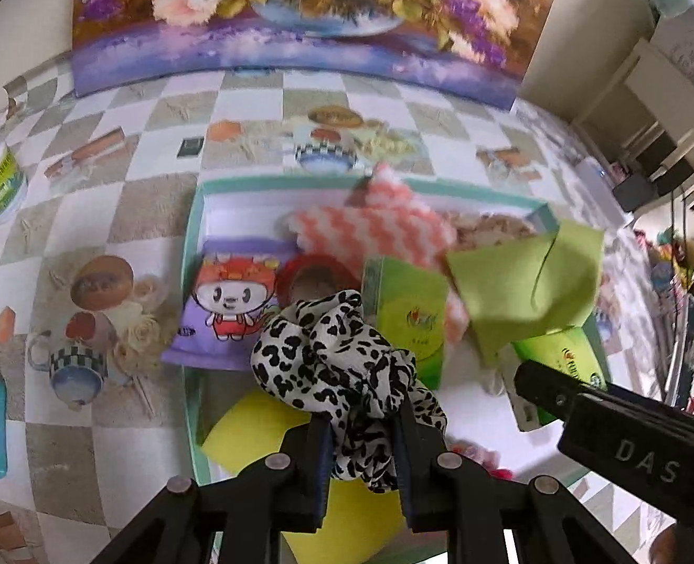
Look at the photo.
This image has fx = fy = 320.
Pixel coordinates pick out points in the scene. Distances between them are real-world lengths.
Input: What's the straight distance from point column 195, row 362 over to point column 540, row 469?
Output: Approx. 23.5 centimetres
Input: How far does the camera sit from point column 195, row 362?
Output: Approx. 12.5 centimetres
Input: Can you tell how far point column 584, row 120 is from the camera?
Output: Approx. 47.0 centimetres
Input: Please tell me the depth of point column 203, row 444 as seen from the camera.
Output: Approx. 12.1 centimetres
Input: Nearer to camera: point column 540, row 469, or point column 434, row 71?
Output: Point column 540, row 469
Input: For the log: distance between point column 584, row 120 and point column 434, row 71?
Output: Approx. 40.7 centimetres
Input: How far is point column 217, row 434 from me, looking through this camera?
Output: Approx. 12.2 centimetres
